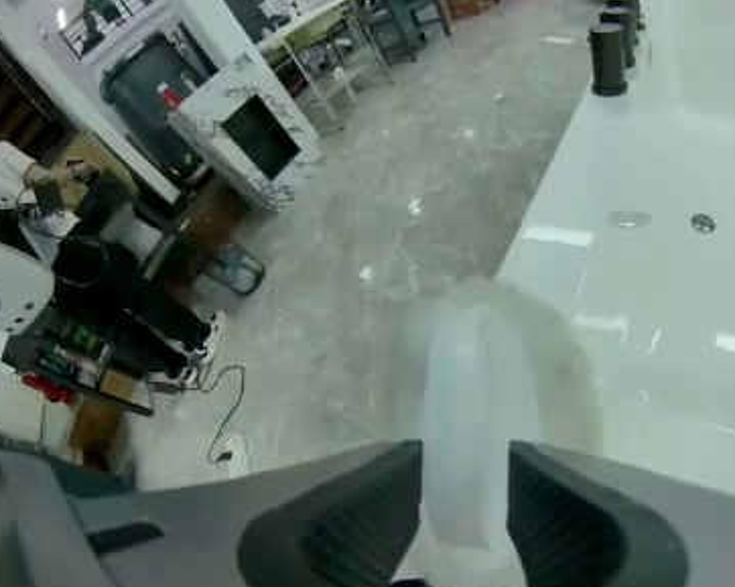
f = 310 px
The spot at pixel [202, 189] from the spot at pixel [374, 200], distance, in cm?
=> ~143.0cm
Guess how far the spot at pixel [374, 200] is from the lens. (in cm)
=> Looks like 140.8cm.
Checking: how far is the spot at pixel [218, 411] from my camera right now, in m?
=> I'd estimate 1.283m.
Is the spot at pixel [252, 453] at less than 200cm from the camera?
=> Yes.
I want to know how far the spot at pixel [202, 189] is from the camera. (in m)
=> 2.122m or so.
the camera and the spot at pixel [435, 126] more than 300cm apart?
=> No.
